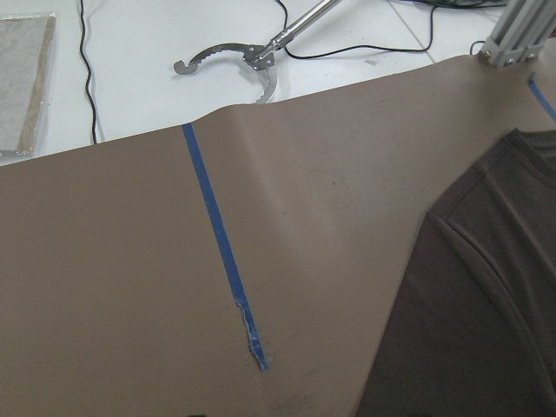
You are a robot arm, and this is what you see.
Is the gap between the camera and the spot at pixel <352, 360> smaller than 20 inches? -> yes
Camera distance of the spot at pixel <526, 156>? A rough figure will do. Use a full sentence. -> The range from the camera to the spot at pixel <526, 156> is 17 inches.
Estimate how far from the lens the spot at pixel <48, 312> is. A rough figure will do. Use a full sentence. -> The spot at pixel <48, 312> has a depth from the camera of 13 inches.
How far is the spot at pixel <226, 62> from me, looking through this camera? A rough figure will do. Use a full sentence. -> Measured from the camera, the spot at pixel <226, 62> is 24 inches away.
